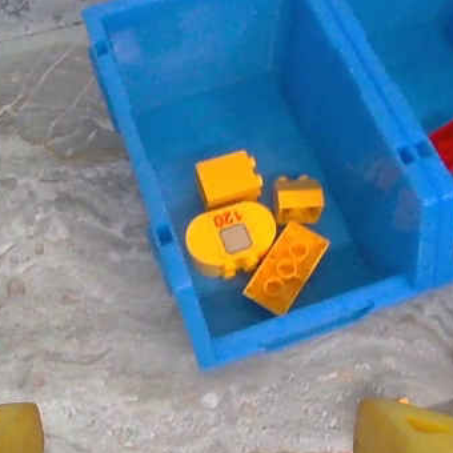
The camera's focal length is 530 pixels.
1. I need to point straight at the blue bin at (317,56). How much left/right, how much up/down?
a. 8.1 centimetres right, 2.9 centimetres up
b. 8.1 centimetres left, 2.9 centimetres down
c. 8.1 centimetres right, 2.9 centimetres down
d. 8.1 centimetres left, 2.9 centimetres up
a
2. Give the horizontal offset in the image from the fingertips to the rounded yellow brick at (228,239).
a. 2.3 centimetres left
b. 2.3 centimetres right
b
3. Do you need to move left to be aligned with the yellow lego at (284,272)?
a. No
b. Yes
a
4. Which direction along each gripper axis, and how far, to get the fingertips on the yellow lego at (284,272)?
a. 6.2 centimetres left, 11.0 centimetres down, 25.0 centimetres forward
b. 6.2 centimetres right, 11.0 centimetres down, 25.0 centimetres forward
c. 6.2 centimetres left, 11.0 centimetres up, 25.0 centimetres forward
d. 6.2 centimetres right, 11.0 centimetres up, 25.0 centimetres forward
b
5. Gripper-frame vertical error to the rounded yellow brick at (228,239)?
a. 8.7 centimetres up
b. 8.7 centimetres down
b
